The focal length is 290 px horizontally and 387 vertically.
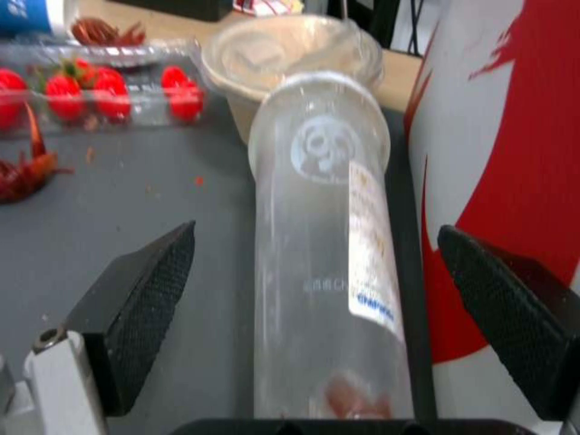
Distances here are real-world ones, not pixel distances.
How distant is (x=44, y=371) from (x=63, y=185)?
0.676 feet

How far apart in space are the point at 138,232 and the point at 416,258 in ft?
0.645

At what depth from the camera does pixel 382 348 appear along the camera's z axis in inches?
3.94

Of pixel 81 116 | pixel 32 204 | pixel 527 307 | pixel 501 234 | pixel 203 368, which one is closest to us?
pixel 527 307

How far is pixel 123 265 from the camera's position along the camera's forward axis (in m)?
0.088

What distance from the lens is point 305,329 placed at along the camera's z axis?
99 millimetres

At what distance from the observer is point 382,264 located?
4.63 inches

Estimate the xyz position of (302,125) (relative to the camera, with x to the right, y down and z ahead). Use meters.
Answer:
(0.006, -0.038, 0.151)

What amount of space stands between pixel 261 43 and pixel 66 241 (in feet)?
0.740

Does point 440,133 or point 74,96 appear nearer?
point 440,133

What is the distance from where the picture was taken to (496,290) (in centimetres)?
8.8

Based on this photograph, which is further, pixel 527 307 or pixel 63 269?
pixel 63 269

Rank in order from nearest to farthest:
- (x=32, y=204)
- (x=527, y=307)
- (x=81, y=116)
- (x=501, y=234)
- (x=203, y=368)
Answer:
(x=527, y=307) < (x=501, y=234) < (x=203, y=368) < (x=32, y=204) < (x=81, y=116)

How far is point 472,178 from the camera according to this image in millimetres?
132

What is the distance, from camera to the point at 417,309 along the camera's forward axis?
184mm

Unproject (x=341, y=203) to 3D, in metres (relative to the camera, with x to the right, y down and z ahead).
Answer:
(0.022, -0.007, 0.125)

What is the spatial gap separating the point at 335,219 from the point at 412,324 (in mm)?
93

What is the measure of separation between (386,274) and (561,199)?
0.056 meters

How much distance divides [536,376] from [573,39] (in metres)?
0.073

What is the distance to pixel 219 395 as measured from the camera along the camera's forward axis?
142 mm

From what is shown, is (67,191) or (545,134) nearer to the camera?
(545,134)

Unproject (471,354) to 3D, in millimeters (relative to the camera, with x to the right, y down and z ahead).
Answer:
(72, 39, 116)

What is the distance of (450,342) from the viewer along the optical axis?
134mm
